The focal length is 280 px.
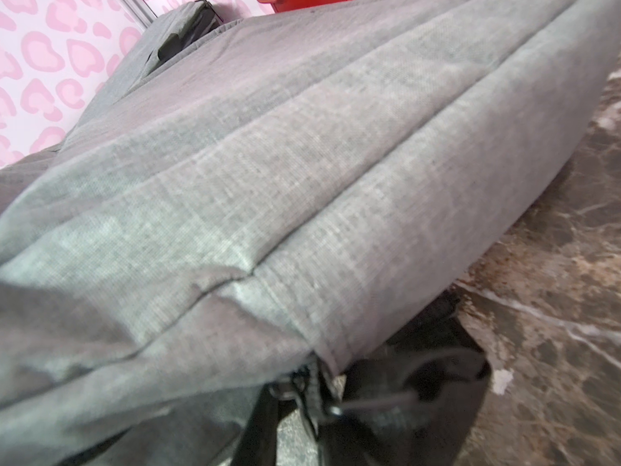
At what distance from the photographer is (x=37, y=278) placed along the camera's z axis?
2.40 inches

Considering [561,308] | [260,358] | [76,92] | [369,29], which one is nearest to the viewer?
[260,358]

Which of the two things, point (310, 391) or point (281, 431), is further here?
point (281, 431)

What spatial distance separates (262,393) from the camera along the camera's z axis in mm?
81

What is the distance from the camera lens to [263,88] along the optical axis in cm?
9.6

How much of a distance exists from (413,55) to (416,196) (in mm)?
52

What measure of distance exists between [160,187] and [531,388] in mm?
169

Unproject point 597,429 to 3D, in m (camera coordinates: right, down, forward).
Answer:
(0.113, 0.073, 0.117)

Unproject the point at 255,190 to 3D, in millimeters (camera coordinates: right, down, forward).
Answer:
(-14, -10, 72)

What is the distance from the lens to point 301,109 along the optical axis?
8.8cm

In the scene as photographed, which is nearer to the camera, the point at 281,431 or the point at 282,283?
the point at 282,283

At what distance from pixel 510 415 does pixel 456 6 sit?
0.17 m

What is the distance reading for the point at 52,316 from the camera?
5.9 cm

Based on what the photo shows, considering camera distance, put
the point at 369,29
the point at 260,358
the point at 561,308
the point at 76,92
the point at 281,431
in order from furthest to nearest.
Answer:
the point at 76,92 → the point at 281,431 → the point at 561,308 → the point at 369,29 → the point at 260,358

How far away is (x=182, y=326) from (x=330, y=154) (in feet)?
0.18

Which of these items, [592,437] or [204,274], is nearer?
[204,274]

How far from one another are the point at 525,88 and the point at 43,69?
2.884ft

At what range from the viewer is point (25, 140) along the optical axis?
1.950ft

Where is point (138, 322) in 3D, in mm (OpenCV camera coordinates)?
(-39, 19, 60)

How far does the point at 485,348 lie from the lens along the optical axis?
5.67 inches

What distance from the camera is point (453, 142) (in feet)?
0.27

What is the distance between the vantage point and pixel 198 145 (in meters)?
0.08

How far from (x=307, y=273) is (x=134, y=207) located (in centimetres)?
4.7
